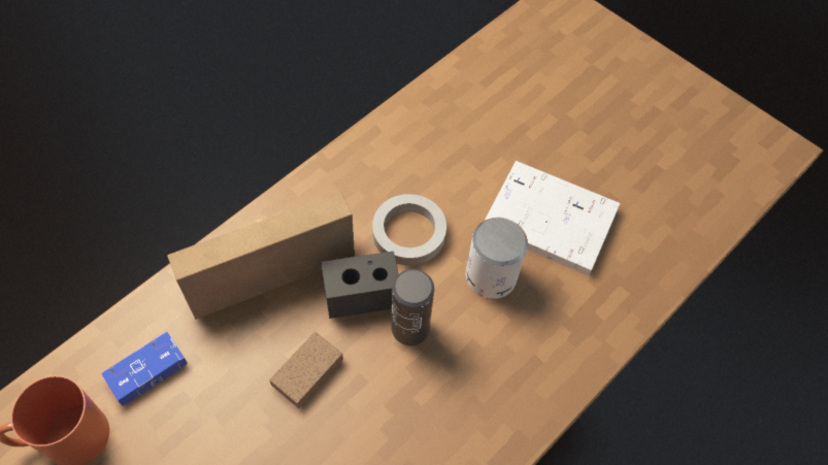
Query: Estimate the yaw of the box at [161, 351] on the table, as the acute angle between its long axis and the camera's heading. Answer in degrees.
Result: 48
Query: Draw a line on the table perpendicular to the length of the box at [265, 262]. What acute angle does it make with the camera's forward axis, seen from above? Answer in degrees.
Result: 25
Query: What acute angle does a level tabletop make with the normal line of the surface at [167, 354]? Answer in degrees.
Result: 90
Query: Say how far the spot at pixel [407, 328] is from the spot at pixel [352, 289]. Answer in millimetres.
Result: 92
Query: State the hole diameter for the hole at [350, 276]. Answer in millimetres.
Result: 25
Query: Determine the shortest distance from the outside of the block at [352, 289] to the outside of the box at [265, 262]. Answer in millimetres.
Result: 20
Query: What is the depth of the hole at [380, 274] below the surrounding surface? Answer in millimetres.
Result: 26
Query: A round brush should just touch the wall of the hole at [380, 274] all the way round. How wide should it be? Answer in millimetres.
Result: 21
